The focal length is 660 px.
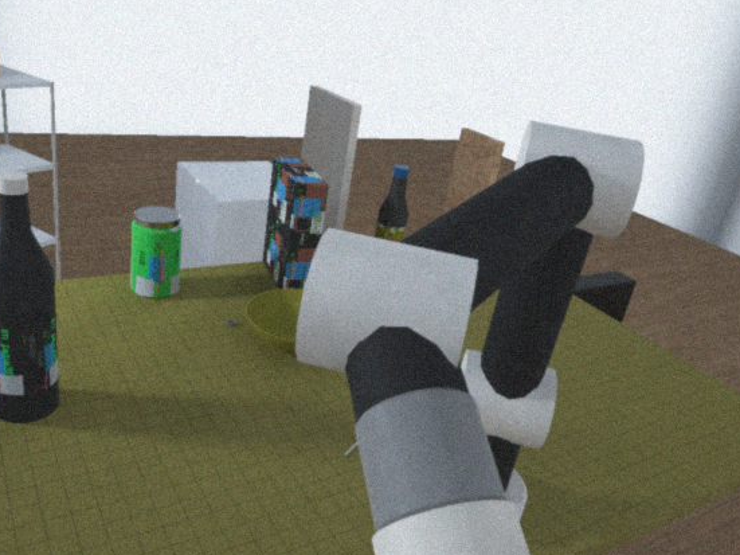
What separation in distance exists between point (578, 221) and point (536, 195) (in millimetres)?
72

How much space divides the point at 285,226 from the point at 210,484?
1.785 feet

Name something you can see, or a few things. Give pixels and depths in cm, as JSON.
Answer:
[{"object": "box", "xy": [293, 221], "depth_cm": 114.3}, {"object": "bottle", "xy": [19, 312], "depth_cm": 72.6}, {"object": "jar", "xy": [156, 251], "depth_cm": 107.6}]

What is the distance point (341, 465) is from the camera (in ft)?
2.67

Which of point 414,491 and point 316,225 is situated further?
point 316,225

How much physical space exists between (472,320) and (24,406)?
76.8 cm

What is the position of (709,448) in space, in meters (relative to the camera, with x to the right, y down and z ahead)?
(0.502, 0.252, 0.986)

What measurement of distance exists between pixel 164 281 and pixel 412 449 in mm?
854

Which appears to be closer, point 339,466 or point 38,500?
point 38,500

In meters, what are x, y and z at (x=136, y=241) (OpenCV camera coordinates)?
(-0.387, -0.060, 1.075)

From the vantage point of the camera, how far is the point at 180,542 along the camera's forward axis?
669 millimetres

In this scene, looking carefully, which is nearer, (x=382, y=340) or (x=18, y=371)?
(x=382, y=340)

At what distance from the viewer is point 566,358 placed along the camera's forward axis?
3.830 feet

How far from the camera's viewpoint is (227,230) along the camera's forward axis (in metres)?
2.21

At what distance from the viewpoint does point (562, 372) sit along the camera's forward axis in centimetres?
111.7

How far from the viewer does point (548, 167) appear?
1.774 feet

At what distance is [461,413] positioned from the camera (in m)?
0.36

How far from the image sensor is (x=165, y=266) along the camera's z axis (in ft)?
3.59
